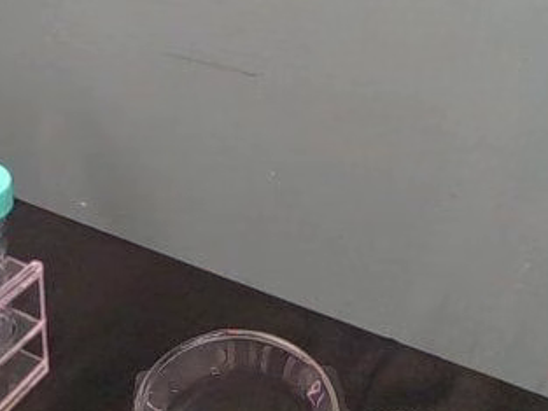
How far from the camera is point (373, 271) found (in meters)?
0.878

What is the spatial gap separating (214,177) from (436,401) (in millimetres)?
534

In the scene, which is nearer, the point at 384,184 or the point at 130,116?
the point at 384,184

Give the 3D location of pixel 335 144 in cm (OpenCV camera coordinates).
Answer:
(6.8, -7.1, 79.6)

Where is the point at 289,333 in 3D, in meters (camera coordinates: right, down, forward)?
(0.008, 0.076, 0.421)

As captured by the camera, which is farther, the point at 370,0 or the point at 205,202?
the point at 205,202

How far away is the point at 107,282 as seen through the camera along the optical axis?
43.4 cm

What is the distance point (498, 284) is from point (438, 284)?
6.7 centimetres

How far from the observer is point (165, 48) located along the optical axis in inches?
31.80

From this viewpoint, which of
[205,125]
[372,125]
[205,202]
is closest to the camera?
[372,125]

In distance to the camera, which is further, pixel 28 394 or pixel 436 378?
pixel 436 378

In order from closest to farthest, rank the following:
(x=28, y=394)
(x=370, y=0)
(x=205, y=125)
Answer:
(x=28, y=394) → (x=370, y=0) → (x=205, y=125)

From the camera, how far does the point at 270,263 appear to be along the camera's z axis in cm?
93.0

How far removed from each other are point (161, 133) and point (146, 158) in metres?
0.051

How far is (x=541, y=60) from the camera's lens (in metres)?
0.663

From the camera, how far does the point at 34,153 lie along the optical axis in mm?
984

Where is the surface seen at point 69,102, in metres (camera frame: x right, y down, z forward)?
(-0.278, -0.140, 0.906)

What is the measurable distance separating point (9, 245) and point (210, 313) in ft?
0.477

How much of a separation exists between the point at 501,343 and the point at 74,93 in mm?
624

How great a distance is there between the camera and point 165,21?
0.789 meters

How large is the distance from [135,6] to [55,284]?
466 millimetres

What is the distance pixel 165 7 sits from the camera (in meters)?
0.779

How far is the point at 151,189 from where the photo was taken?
935mm
